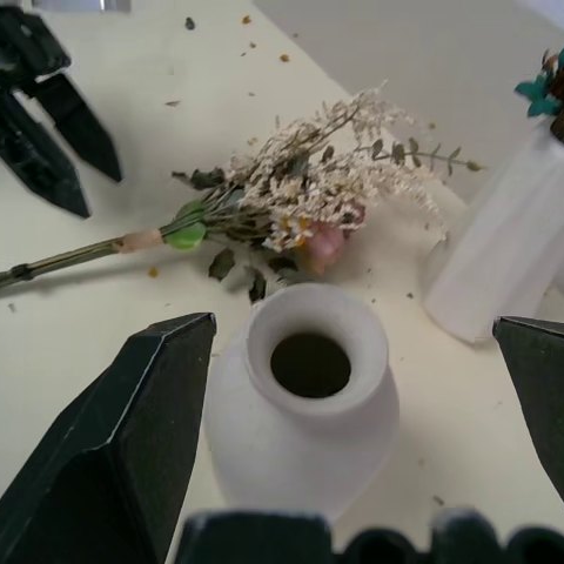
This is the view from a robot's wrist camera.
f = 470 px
Query: If you stuck a marker halfway between the tall slim white vase @ (x=495, y=270) and the round-bellied white vase @ (x=336, y=452), which side of the marker would the tall slim white vase @ (x=495, y=270) be on, left or right?
Result: right
Query: Reading this photo left to right like a line of text, which comes first, the round-bellied white vase @ (x=336, y=452) or the tall slim white vase @ (x=495, y=270)?
Result: the round-bellied white vase
Query: If both were identical tools, which would look larger to this wrist camera, the tall slim white vase @ (x=495, y=270) or the round-bellied white vase @ (x=336, y=452)?
Result: the round-bellied white vase
